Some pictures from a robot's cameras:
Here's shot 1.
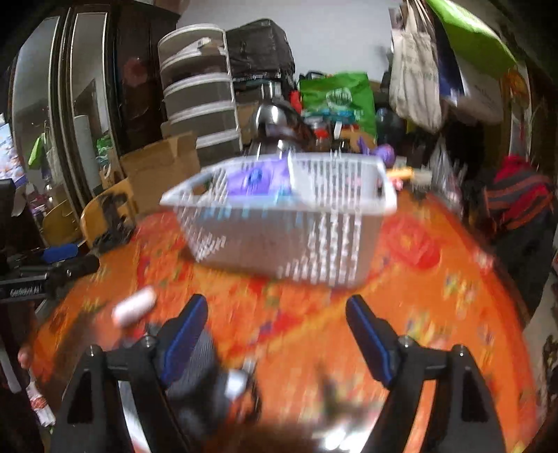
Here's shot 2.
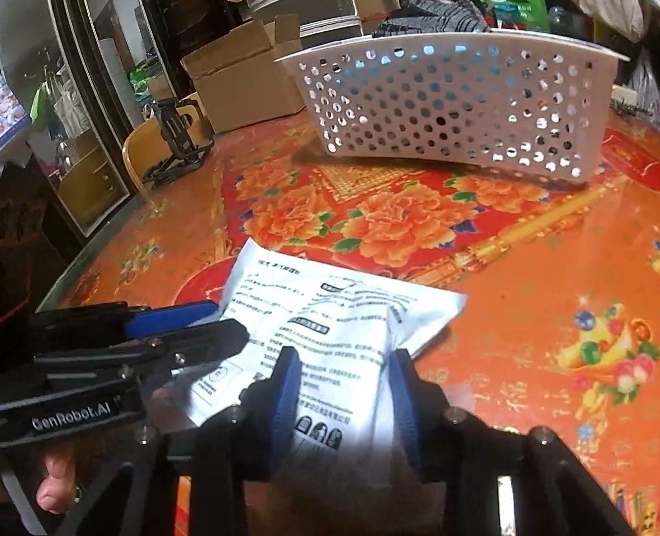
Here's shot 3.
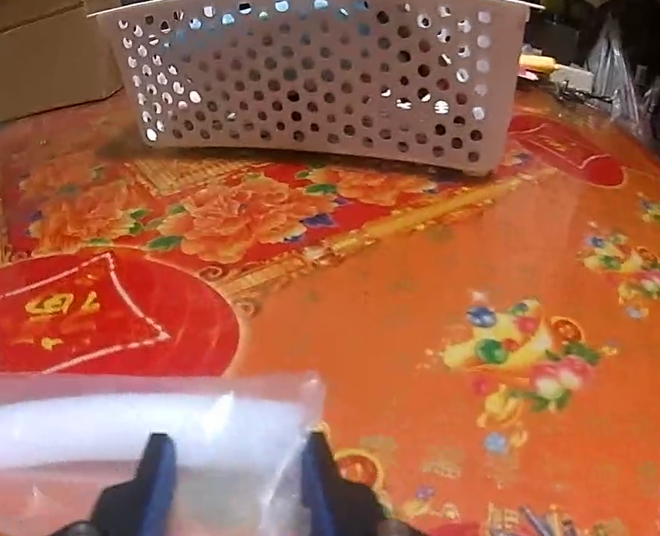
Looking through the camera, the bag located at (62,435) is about 11.7cm away.
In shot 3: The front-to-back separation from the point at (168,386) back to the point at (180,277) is 6.2cm.
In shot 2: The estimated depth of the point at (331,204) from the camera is 25.5cm.
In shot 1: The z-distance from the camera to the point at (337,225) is 19.9cm.
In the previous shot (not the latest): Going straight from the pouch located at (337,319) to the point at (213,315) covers 8.6cm.
